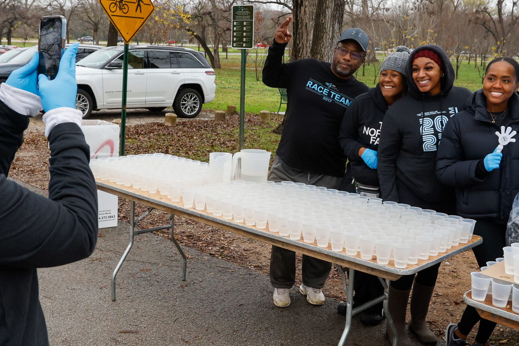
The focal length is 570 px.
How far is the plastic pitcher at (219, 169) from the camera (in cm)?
428.5
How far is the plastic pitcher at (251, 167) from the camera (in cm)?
441.4
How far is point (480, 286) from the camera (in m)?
2.490
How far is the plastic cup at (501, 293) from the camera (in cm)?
243.0
